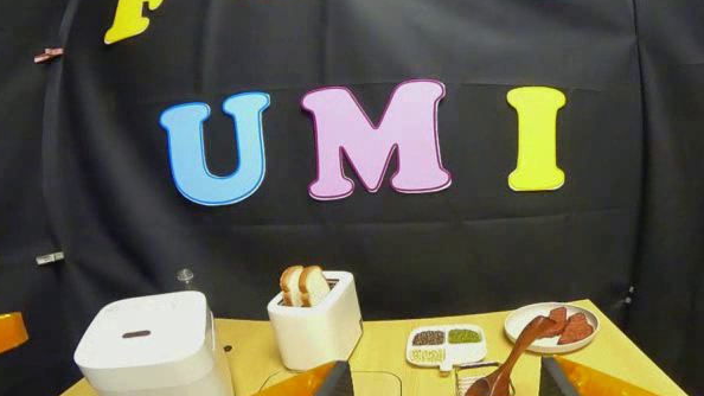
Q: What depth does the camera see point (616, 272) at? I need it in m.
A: ~0.913 m
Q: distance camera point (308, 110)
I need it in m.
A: ~0.925 m
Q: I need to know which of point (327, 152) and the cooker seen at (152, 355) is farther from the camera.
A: Point (327, 152)
